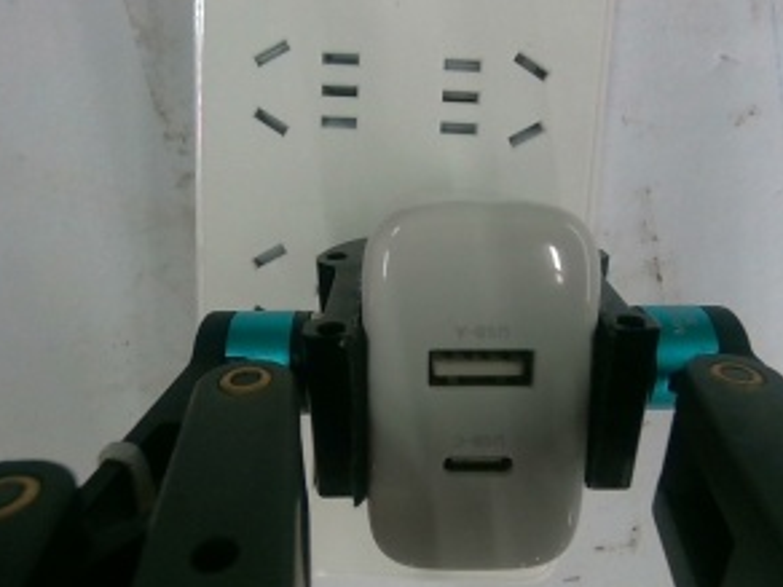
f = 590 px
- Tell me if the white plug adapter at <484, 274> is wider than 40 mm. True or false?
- False.
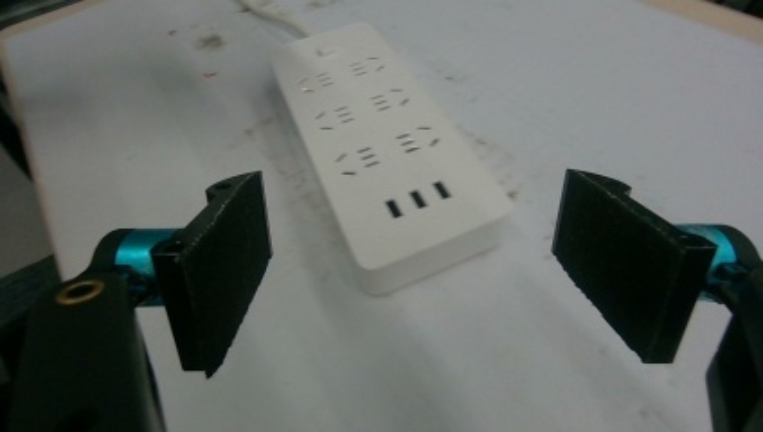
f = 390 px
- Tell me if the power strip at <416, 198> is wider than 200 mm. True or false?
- False.
